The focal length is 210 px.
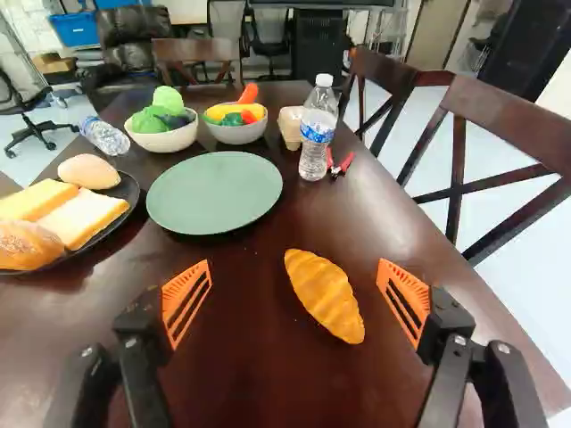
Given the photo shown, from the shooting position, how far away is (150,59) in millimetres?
2136

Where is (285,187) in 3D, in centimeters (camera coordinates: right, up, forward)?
(-2.0, 7.4, 44.9)

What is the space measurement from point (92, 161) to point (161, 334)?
18.40 inches

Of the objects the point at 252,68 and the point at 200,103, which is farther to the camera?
the point at 252,68

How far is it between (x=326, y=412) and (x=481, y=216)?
5.744 ft

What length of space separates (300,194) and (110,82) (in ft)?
9.106

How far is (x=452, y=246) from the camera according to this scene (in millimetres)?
345

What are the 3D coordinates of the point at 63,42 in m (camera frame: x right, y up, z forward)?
(-2.753, 2.155, 2.353)

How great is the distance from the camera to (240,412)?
0.205 meters

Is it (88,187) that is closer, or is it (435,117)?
(88,187)

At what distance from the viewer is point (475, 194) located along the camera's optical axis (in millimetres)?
1581

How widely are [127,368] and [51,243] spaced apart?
12.98 inches

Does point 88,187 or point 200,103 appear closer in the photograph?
point 88,187

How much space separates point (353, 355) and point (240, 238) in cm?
23.1

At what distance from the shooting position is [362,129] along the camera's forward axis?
33.90 inches

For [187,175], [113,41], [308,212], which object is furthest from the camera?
[113,41]

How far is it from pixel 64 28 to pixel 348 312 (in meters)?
4.124

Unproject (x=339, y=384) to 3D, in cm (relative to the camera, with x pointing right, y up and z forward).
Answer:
(4.7, -17.0, 22.1)

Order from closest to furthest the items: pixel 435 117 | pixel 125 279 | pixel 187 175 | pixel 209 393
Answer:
pixel 209 393 → pixel 125 279 → pixel 187 175 → pixel 435 117

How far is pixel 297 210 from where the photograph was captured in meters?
0.402

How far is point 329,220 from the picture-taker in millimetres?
385

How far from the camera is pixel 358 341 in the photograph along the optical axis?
23.2 centimetres

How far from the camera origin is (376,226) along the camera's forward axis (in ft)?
1.234
